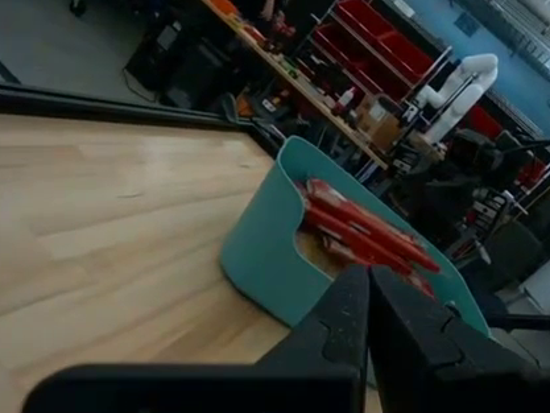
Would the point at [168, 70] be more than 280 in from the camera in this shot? no
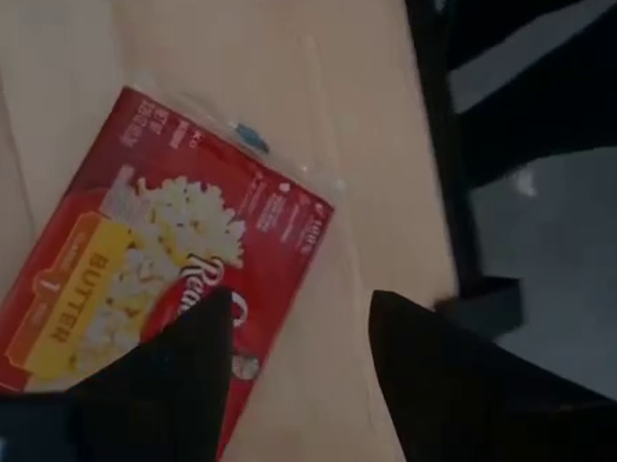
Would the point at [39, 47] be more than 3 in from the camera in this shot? yes
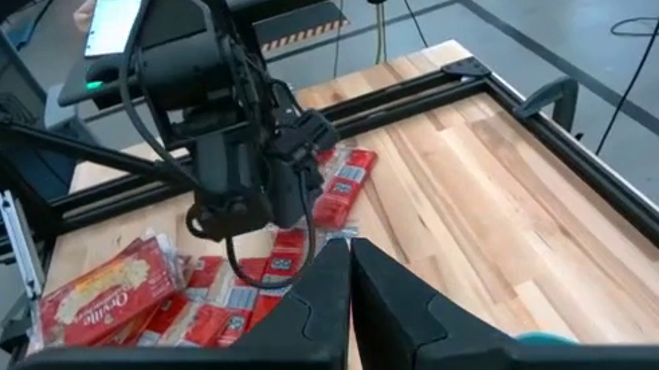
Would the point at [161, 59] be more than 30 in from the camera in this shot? no
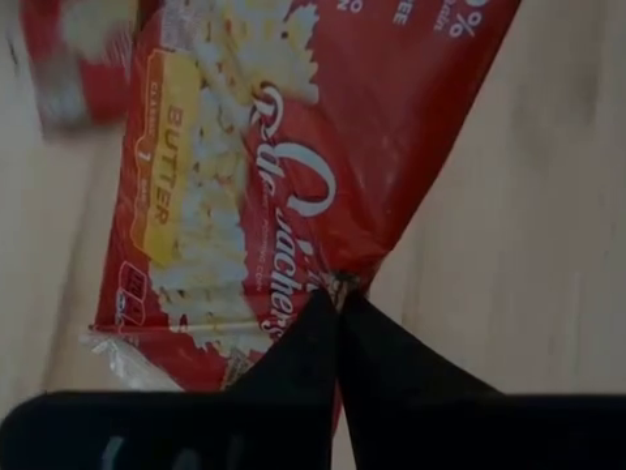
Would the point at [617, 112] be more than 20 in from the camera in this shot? no
